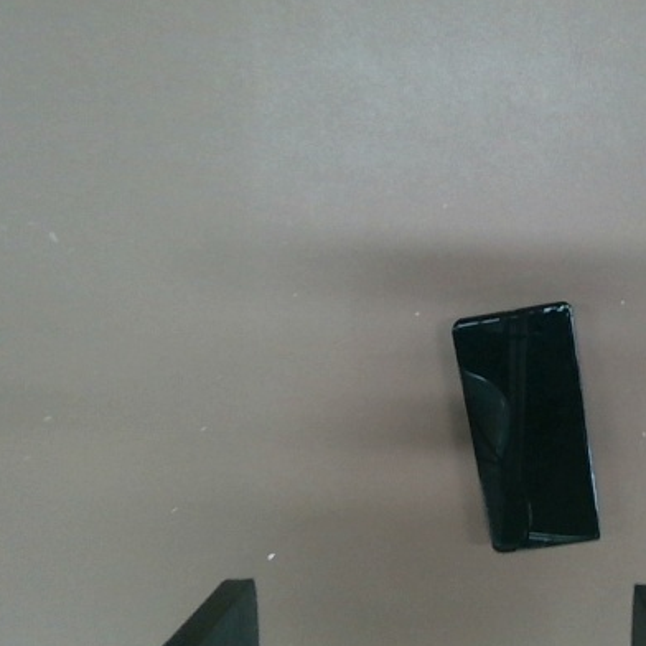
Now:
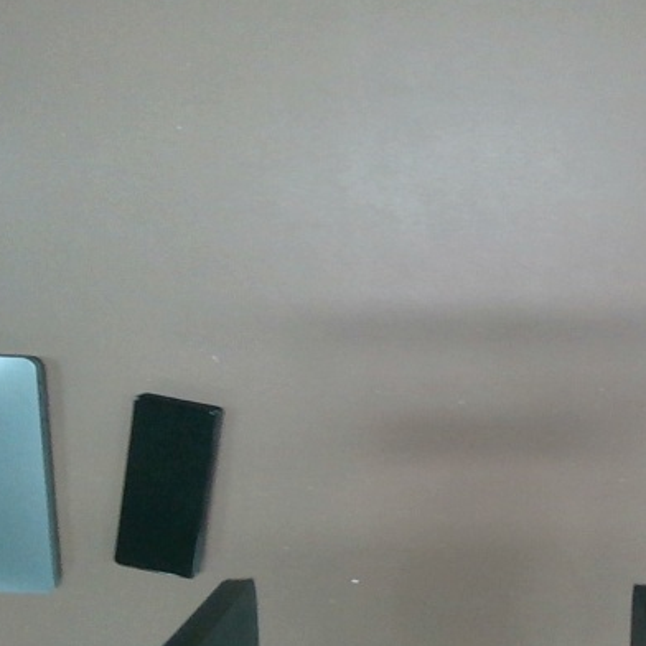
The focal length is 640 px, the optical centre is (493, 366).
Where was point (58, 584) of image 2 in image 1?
out of view
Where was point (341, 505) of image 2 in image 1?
[246, 455]
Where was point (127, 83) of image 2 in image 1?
out of view
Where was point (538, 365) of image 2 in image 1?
[529, 263]
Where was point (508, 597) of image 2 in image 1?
[477, 585]
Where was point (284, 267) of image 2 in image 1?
[146, 98]
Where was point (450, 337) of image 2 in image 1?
[400, 215]
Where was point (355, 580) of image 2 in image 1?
[268, 557]
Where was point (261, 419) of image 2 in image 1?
[125, 329]
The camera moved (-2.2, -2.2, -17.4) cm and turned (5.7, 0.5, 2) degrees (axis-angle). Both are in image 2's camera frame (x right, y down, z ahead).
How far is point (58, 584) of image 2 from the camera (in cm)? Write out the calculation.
In image 1: out of view, so can't triangulate
Depth by eye: about 57.0 cm
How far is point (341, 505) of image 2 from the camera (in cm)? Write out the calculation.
In image 1: (246, 455)
Lens distortion: small
Without the rotation = (246, 455) rotated by (-5.7, -0.5, -2) degrees = (239, 530)
Disparity in x = 239 - 341 = -102 px
Pixels from centre = 239 - 493 = -254 px
Depth = (focal length * move right - pixels from centre * move ahead) / disparity = (640 * (-2.2) - (-254) * (-17.4)) / (-102) = (-1408 - 4419.6) / (-102) = -5827.6 / (-102) = 57.1 cm
